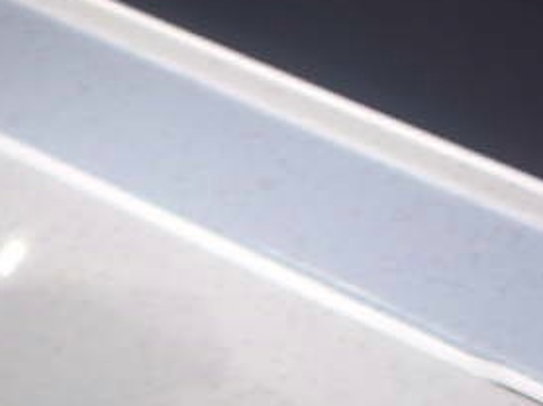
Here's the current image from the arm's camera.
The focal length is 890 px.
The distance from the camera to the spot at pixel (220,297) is 10.1in.
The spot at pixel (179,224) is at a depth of 10.8in.
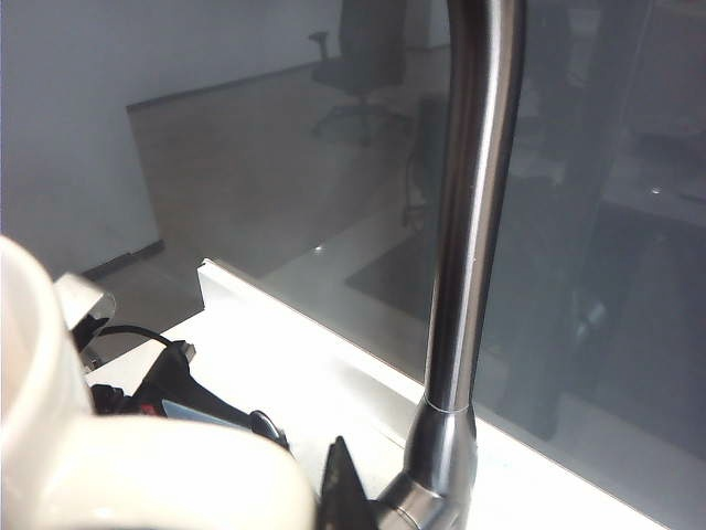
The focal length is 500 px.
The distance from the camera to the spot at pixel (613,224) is 9.2in.
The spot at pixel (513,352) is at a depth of 12.1in.
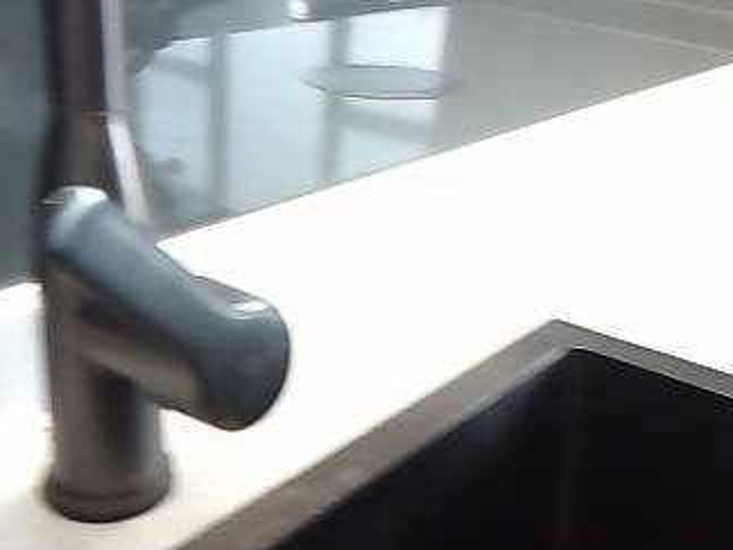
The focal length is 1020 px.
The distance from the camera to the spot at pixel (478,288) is 23.3in.
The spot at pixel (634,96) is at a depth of 34.4in.
